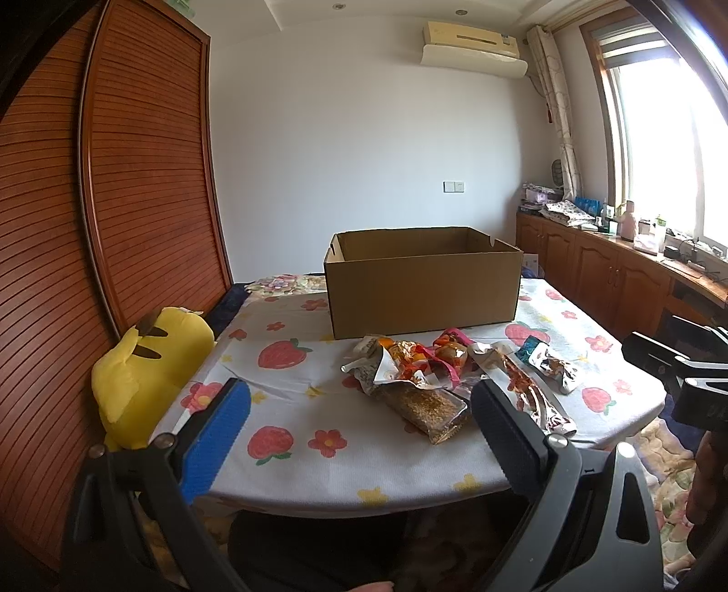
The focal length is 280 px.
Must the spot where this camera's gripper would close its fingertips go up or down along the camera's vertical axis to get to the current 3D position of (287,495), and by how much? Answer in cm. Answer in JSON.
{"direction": "down", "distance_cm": 12.6}

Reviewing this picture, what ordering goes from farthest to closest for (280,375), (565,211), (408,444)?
(565,211) > (280,375) > (408,444)

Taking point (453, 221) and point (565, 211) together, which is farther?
point (453, 221)

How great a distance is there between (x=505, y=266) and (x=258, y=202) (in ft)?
6.47

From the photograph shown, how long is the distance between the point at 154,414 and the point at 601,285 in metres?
1.92

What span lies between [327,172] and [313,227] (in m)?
0.42

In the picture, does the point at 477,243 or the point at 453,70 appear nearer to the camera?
the point at 477,243

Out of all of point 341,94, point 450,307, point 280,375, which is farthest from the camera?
point 341,94

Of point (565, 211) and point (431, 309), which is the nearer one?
point (431, 309)

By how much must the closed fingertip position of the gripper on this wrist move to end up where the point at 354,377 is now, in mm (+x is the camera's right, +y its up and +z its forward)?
(-9, -56, 202)

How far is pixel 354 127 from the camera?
1.71m

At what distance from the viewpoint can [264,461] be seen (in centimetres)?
22.1

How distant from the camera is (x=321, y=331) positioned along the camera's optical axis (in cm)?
44.3

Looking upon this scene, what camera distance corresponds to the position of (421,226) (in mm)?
2038

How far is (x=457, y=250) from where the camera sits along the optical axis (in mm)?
587

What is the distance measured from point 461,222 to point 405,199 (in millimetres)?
480

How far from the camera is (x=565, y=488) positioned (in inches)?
1.71

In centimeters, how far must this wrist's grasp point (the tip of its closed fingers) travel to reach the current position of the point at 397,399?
15.6

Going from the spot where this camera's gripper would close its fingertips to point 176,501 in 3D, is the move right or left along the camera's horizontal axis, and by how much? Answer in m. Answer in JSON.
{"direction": "left", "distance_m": 0.042}

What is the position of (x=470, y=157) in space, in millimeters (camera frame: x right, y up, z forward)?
(817, 1092, 1803)

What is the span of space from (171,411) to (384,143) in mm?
2006

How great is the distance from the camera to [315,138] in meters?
1.74

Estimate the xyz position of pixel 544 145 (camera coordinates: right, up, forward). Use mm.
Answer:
(1530, 1320, 1704)

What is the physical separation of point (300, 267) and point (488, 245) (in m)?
1.83

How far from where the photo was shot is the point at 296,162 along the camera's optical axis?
5.947ft

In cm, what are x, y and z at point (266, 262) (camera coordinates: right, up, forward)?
(-76.5, 31.5, 213.1)

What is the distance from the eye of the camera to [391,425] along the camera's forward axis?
0.26m
